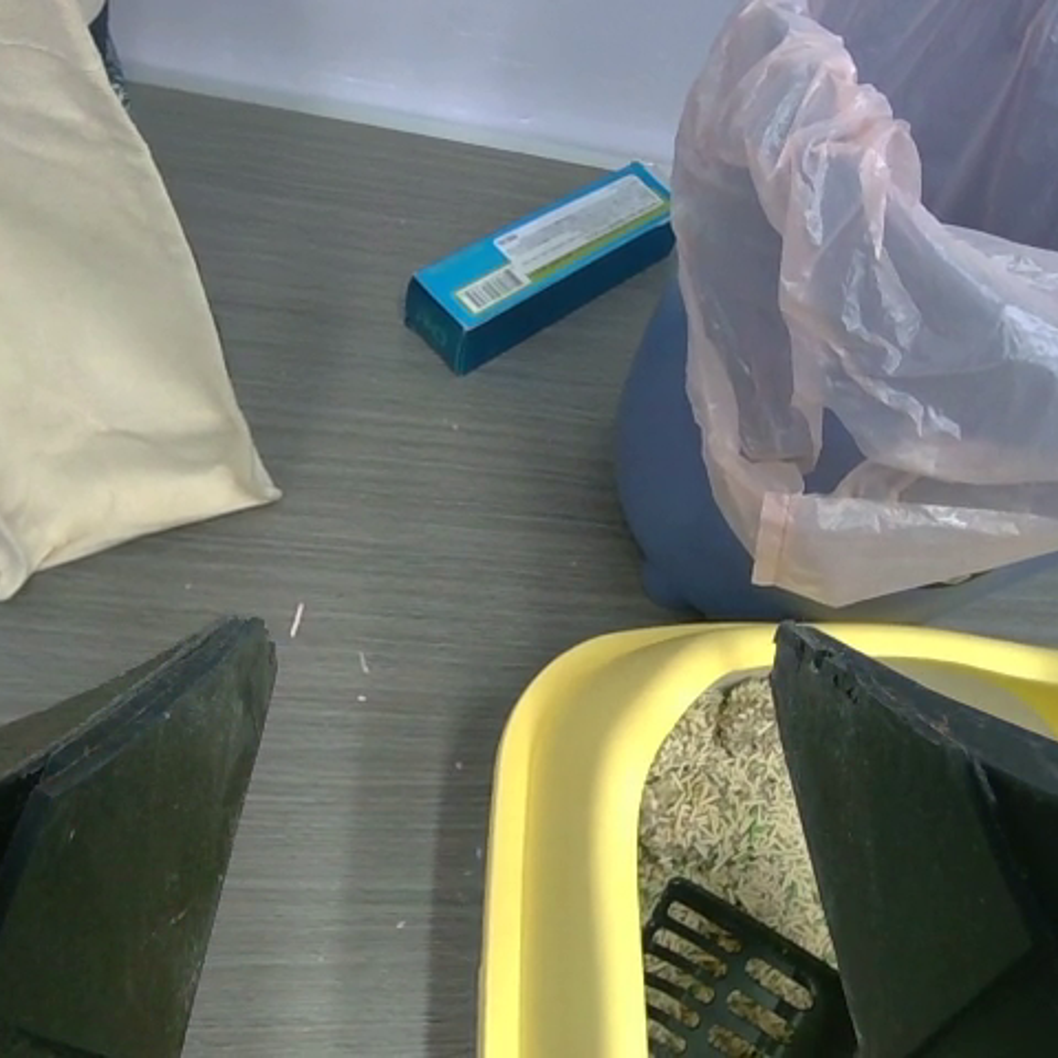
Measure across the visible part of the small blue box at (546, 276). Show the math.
Real span ~ 6.1 cm
Endpoints: (518, 221), (566, 315)
Span in the image = sqrt((566 - 518)**2 + (315 - 221)**2) = 106 px
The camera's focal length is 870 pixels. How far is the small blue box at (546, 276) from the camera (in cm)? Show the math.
Depth = focal length * real span / span in the image = 870 * 6.1 / 106 = 50.1 cm
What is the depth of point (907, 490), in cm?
24.6
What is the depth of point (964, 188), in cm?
40.0
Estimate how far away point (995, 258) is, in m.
0.22
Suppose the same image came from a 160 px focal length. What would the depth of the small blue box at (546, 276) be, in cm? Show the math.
Depth = focal length * real span / span in the image = 160 * 6.1 / 106 = 9.2 cm
